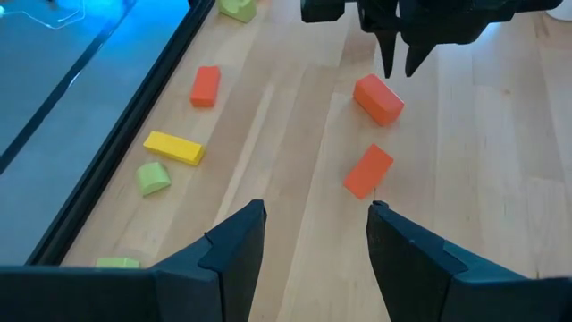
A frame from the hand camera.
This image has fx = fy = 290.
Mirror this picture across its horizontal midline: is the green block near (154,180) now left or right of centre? left
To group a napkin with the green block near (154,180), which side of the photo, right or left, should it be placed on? left
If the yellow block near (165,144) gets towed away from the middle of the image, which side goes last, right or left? right
